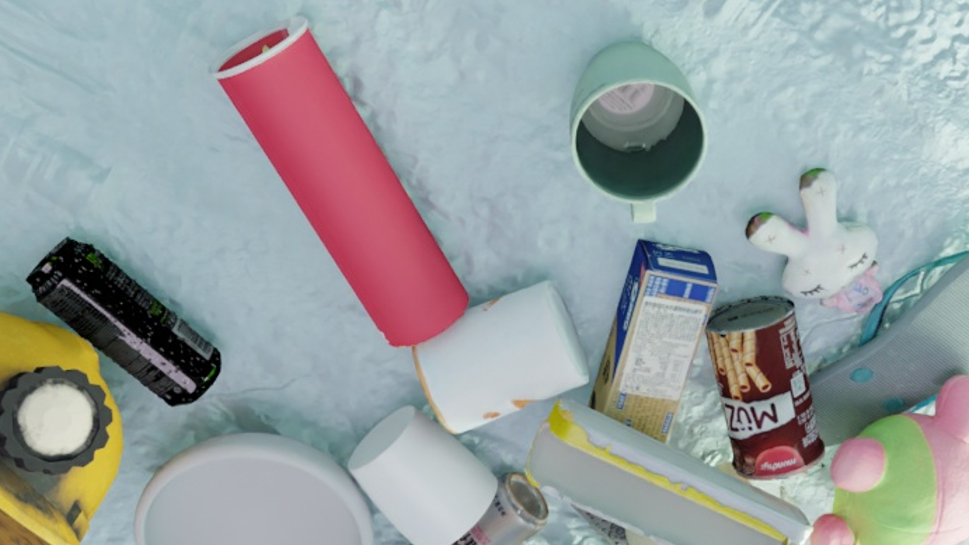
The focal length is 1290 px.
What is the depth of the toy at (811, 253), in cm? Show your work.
Edges: (798, 185), (881, 299)
Actual size across the line of sight ≈ 10.2 cm
Size in pixels = √((881 - 798)² + (299 - 185)²) = 141 px
Depth = focal length · actual size / size in pixels = 1290 · 10.2 / 141 = 93.3 cm
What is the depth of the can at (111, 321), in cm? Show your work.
Edges: (43, 257), (207, 390)
Actual size across the line of sight ≈ 14.9 cm
Size in pixels = √((207 - 43)² + (390 - 257)²) = 211 px
Depth = focal length · actual size / size in pixels = 1290 · 14.9 / 211 = 91.1 cm
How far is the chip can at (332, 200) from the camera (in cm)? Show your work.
Edges: (253, 37), (433, 338)
Actual size across the line of sight ≈ 23.4 cm
Size in pixels = √((433 - 253)² + (338 - 37)²) = 351 px
Depth = focal length · actual size / size in pixels = 1290 · 23.4 / 351 = 86.0 cm
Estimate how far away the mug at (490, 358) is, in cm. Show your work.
Edges: (422, 388), (574, 328)
Actual size across the line of sight ≈ 11.8 cm
Size in pixels = √((574 - 422)² + (388 - 328)²) = 163 px
Depth = focal length · actual size / size in pixels = 1290 · 11.8 / 163 = 93.4 cm
